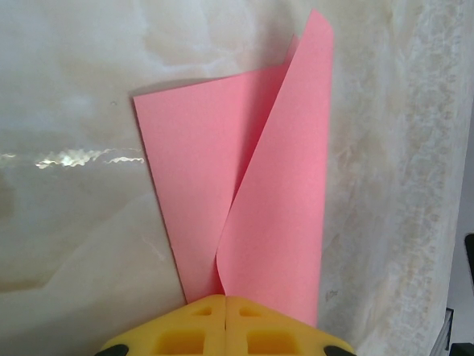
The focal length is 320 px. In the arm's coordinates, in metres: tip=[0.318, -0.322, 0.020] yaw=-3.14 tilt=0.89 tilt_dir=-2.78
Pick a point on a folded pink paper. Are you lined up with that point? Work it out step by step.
Folded pink paper: at (245, 201)
Where the gripper would land if lowered vertically: (213, 306)
Gap right in the image ≈ 0.009 m
Gap up in the image ≈ 0.032 m
Image right, in the arm's axes = (cos(yaw), sin(yaw)) = (cos(-3.14), sin(-3.14)) = (-1.000, -0.002)
Image up, in the arm's axes = (-sin(yaw), cos(yaw)) = (0.002, -1.000)
Move = gap right × image right + gap up × image up = 0.009 × (-1.000, -0.002) + 0.032 × (0.002, -1.000) = (-0.009, -0.032) m
Target = tip + move = (0.318, -0.322) + (-0.009, -0.032) = (0.309, -0.354) m
Distance to move = √((-0.009)² + (-0.032)²) = 0.033 m
Lined up (within 0.02 m)? 0.033 ≥ 0.02, so no
